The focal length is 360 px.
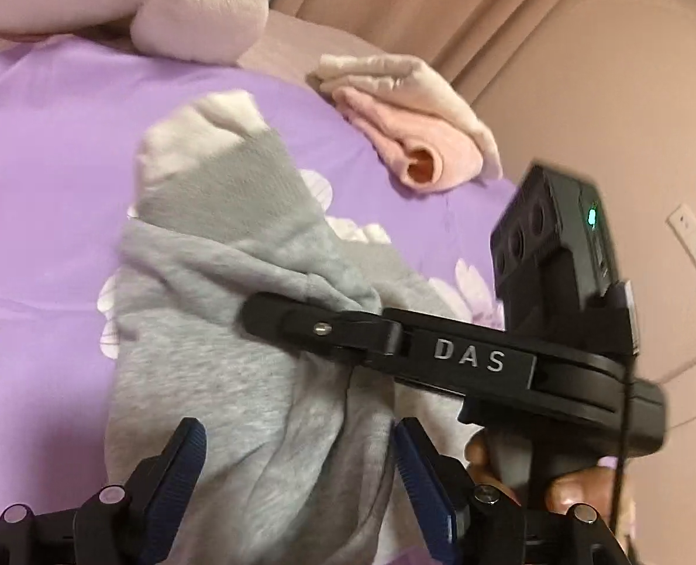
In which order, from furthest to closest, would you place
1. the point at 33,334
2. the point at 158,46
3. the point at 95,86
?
the point at 158,46
the point at 95,86
the point at 33,334

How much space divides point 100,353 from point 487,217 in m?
0.581

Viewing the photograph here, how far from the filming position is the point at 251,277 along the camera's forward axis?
0.145 m

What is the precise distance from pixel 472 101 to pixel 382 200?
1.247 m

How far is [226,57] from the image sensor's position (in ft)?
1.056

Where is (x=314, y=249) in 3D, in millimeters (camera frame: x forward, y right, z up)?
(157, -15, 14)

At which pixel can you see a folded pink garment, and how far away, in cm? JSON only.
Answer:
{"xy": [412, 130], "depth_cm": 42.0}

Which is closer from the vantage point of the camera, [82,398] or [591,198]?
[591,198]

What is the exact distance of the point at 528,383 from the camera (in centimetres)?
8.4

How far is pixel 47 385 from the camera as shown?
0.426 ft

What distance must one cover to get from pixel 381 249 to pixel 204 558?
301 millimetres

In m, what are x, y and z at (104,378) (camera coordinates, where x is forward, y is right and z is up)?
(0.153, -0.127, -0.047)

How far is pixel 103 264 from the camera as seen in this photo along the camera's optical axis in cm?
19.7

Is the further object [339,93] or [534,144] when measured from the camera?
[534,144]

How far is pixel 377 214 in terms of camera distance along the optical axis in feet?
1.308

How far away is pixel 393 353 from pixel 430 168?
1.211 feet

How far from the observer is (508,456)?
0.390ft

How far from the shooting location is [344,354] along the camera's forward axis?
4.97 inches
